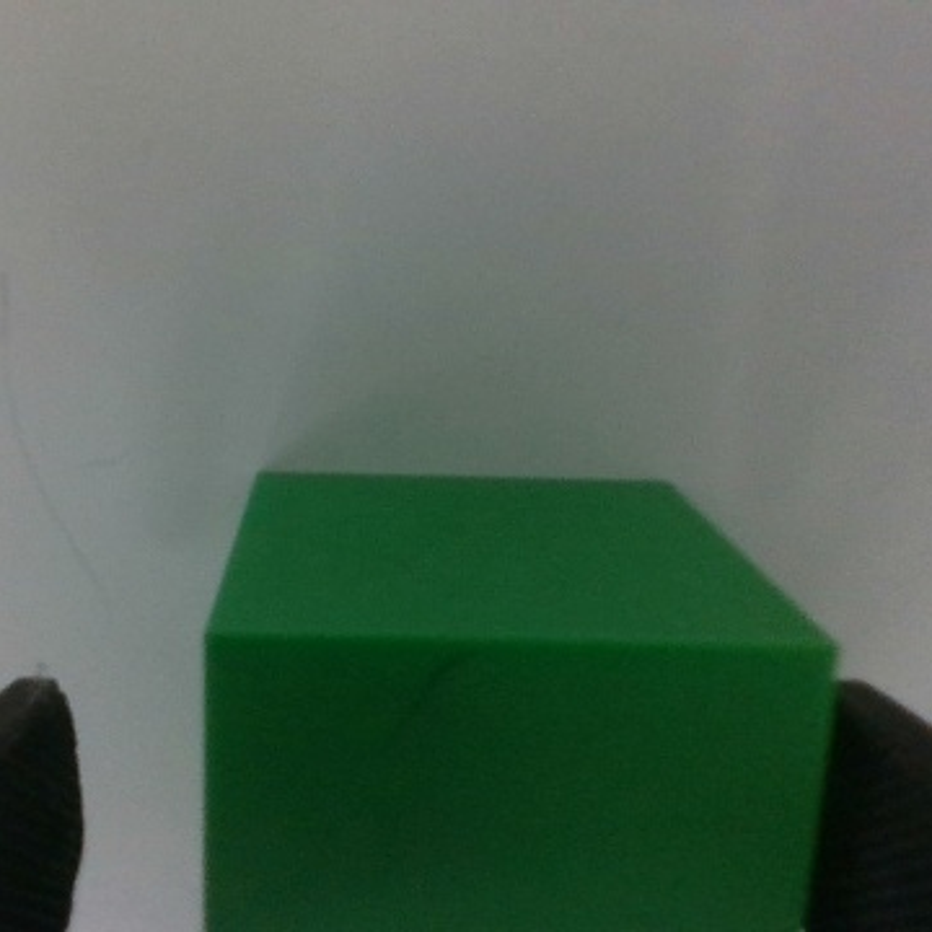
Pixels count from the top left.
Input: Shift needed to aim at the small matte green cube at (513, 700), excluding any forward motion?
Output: Move 0.6 centimeters right and 2.1 centimeters up to align with the small matte green cube at (513, 700).
